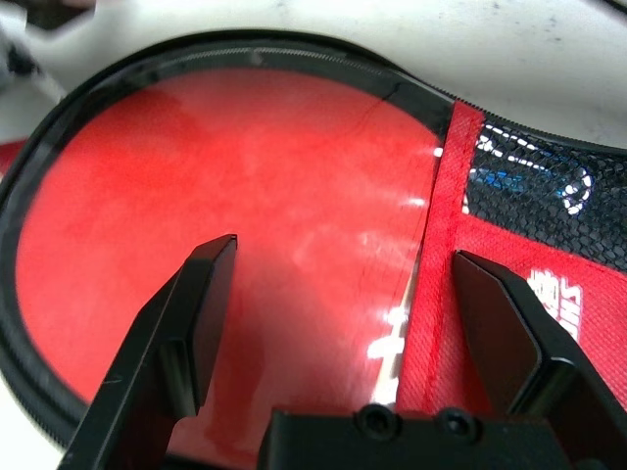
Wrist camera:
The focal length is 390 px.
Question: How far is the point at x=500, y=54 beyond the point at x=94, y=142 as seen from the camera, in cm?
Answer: 6.4 cm

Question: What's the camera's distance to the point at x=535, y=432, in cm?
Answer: 6.0 cm

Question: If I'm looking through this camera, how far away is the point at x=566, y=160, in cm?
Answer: 14.6 cm

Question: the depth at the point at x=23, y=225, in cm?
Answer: 13.7 cm

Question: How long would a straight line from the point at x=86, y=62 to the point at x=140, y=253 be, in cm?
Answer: 13.8 cm

